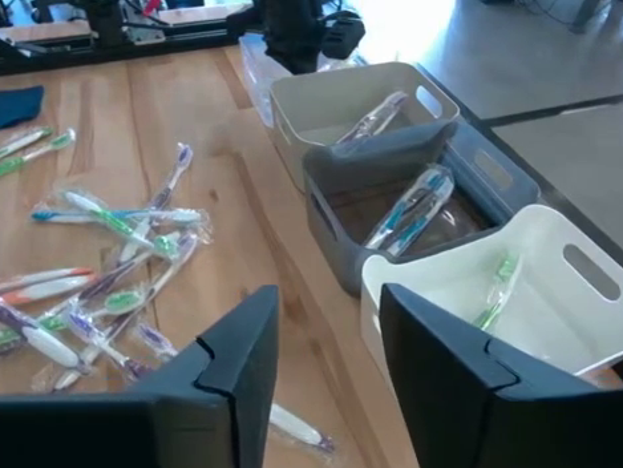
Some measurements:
**Question:** Seen from the camera, which is farther off, the beige bin near [327, 130] or the dark grey bin near [332, 230]? Use a full sentence.
**Answer:** Measured from the camera, the farther of the beige bin near [327, 130] and the dark grey bin near [332, 230] is the beige bin.

**Question:** Seen from the camera, which is farther off, the spot at [405, 392] or the white bin near [599, 297]? Use a full sentence.
**Answer:** Measured from the camera, the farther of the spot at [405, 392] and the white bin near [599, 297] is the white bin near [599, 297].

**Question:** Seen from the camera, which is farther off, the spot at [585, 168] or the spot at [170, 136]? Use a full sentence.
**Answer:** Measured from the camera, the farther of the spot at [585, 168] and the spot at [170, 136] is the spot at [585, 168].

**Question:** Seen from the camera, which is farther off, the spot at [557, 315] or the spot at [294, 176]? Use a full sentence.
**Answer:** Measured from the camera, the farther of the spot at [557, 315] and the spot at [294, 176] is the spot at [294, 176].

**Question:** Seen from the camera, which is farther off, the spot at [526, 245] or the spot at [399, 27]? Use a full sentence.
**Answer:** Measured from the camera, the farther of the spot at [526, 245] and the spot at [399, 27] is the spot at [399, 27].

**Question:** How distant is the dark grey bin near [332, 230] from the white bin near [599, 297]? I need it in cm. Use a full sentence.
**Answer:** The estimated distance from the dark grey bin near [332, 230] to the white bin near [599, 297] is 22.6 cm.

